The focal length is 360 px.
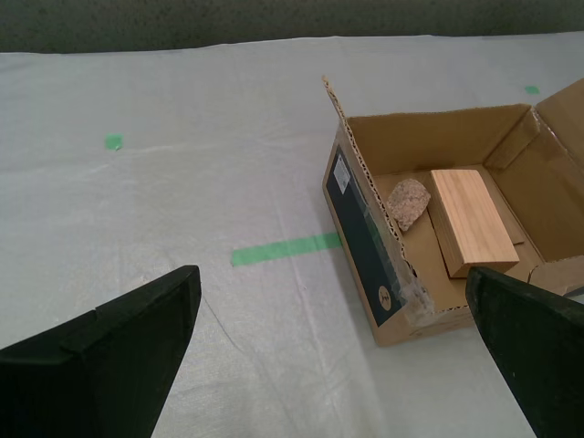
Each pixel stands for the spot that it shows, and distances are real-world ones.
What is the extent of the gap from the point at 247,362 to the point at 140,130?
322mm

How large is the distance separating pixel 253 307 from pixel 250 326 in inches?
0.73

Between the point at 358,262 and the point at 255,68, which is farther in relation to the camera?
the point at 255,68

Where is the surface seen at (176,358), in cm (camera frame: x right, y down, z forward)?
(-3.1, 3.4, 9.1)

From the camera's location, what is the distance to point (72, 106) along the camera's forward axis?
47.2 centimetres

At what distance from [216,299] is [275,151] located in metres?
0.211

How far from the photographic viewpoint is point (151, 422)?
3.19 inches

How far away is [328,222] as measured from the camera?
0.429m

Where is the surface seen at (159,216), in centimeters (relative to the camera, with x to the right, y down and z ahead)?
(-15.5, -0.7, 40.3)

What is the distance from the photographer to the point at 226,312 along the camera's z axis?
0.358 metres

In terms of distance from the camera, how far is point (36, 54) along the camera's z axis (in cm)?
51.0

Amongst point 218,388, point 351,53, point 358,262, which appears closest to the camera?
point 218,388

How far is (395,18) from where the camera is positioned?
74.3cm

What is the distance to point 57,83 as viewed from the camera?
490mm

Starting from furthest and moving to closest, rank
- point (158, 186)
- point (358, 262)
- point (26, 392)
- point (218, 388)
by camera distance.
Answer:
1. point (158, 186)
2. point (358, 262)
3. point (218, 388)
4. point (26, 392)

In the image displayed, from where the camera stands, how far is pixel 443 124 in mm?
412

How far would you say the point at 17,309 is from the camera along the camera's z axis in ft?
1.089

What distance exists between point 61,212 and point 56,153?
0.286 feet

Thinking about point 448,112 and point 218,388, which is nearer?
point 218,388

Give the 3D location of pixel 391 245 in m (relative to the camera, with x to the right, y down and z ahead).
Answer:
(0.069, 0.017, 0.270)

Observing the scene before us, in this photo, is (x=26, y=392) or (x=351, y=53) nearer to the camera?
(x=26, y=392)

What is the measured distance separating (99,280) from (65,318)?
0.043 m

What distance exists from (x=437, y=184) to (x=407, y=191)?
0.035 m
